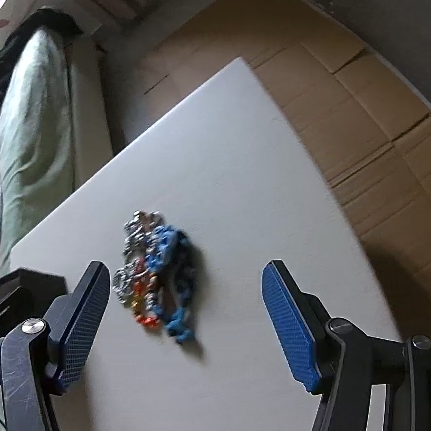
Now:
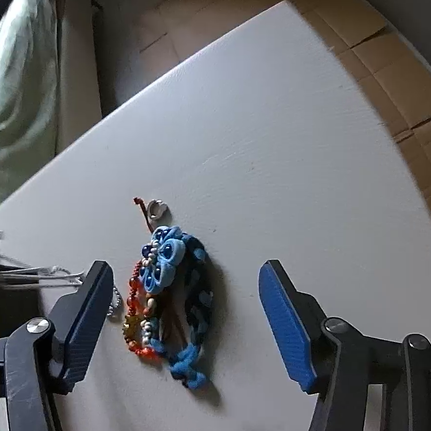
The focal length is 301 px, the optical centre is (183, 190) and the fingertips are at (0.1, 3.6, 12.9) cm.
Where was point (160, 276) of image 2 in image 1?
[162, 257]
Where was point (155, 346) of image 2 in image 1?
[156, 310]
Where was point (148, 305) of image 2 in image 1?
[151, 281]
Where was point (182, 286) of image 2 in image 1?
[173, 265]
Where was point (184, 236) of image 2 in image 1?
[175, 229]
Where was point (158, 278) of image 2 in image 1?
[160, 259]
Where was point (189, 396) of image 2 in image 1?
[179, 349]
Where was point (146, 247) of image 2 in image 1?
[149, 240]
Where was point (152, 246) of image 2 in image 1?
[153, 239]
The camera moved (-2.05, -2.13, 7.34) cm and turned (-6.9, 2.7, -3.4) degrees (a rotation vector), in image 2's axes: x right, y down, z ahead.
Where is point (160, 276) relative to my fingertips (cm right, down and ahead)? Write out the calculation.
Same point in image 1: (162, 257)
Lens distortion: small
Corrected for the turn = (162, 257) rotated by (6.9, -2.7, 3.4) degrees = (145, 218)
Disparity in y = 218 - 276 = -58 px
Pixels from centre = 218 - 190 = 28 px
Depth = (focal length * move down - pixels from centre * move ahead) / disparity = (301 * (-2.13) - 28 * 7.34) / (-58) = (-641.13 - 205.52) / (-58) = -846.65 / (-58) = 14.6 cm
Right of the camera ~ -1.2 cm
Down from the camera ~ 4.3 cm
From the fingertips = (right, down, depth) - fingertips = (-1.2, 4.3, 14.6) - (0.1, 3.6, 12.9) = (-1.3, 0.7, 1.7) cm
Is that point where the fingertips would close? maybe
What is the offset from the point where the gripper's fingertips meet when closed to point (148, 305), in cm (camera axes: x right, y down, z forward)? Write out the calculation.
Same point in image 1: (151, 281)
Lens distortion: small
Corrected for the turn = (151, 281) rotated by (6.9, -2.7, 3.4) degrees = (133, 241)
Disparity in y = 241 - 305 = -64 px
Pixels from centre = 241 - 190 = 51 px
Depth = (focal length * move down - pixels from centre * move ahead) / disparity = (301 * (-2.13) - 51 * 7.34) / (-64) = (-641.13 - 374.34) / (-64) = -1015.47 / (-64) = 15.9 cm
Right of the camera ~ -1.9 cm
Down from the camera ~ 6.4 cm
From the fingertips = (right, down, depth) - fingertips = (-1.9, 6.4, 15.9) - (0.1, 3.6, 12.9) = (-2.0, 2.8, 3.0) cm
Is that point where the fingertips would close? no
